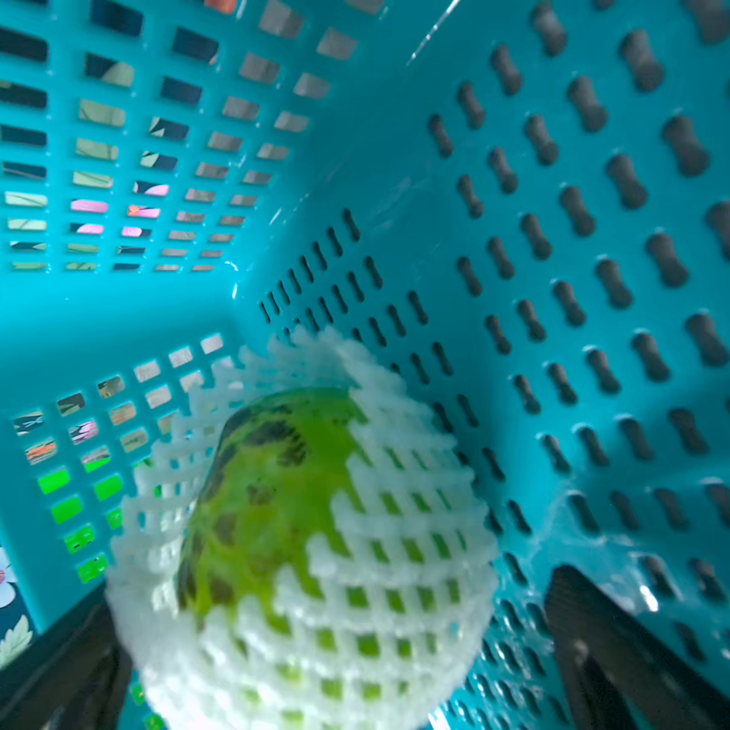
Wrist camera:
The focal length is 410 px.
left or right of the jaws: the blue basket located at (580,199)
right
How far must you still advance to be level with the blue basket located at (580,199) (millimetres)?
22
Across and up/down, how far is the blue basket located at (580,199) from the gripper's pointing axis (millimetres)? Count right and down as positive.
[48, -78]
